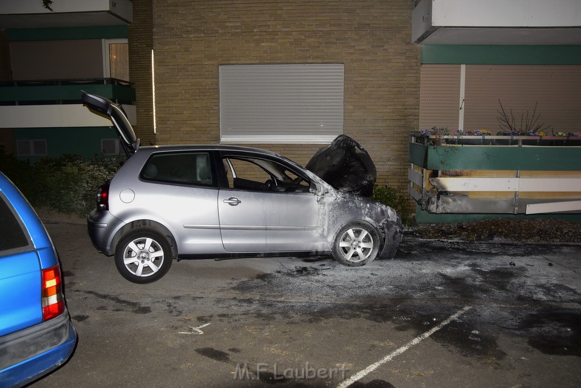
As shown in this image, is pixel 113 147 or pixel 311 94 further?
pixel 113 147

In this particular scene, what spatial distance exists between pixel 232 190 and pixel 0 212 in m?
3.60

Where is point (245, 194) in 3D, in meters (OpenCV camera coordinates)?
(-0.60, 0.01, 6.79)

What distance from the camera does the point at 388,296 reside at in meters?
6.21

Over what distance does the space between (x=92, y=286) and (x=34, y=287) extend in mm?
3423

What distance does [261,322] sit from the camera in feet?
17.7

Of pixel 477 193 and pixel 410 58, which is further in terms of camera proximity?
pixel 410 58

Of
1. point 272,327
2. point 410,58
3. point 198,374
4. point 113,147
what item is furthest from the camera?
point 113,147

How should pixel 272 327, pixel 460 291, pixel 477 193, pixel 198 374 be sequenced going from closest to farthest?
1. pixel 198 374
2. pixel 272 327
3. pixel 460 291
4. pixel 477 193

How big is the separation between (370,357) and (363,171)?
3913mm

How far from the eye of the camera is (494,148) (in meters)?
9.76

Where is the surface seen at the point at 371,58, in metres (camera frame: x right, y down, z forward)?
(1.86, -3.12, 11.64)

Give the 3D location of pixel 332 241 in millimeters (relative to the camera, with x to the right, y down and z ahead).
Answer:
(594, 678, 7191)

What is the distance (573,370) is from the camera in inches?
172

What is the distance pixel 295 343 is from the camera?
4883mm

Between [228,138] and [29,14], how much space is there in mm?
6895

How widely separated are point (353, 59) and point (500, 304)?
7277 millimetres

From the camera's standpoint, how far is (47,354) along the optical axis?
3371 mm

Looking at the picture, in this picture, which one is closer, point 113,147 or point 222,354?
point 222,354

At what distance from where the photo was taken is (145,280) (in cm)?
657

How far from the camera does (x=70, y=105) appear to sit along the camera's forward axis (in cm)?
1465

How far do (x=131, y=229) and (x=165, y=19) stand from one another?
7.22 m

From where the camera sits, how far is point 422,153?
10180mm
